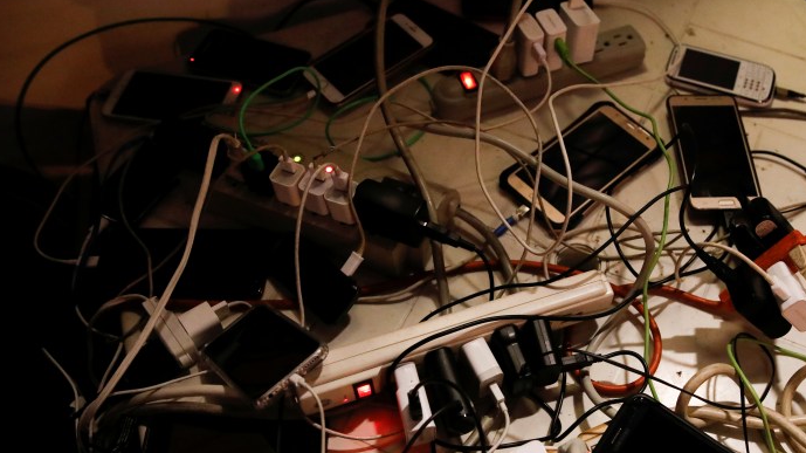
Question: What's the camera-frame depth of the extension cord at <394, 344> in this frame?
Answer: About 0.567m

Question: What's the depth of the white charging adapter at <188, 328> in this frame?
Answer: About 0.582m

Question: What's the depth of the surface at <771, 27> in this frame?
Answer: About 0.818m

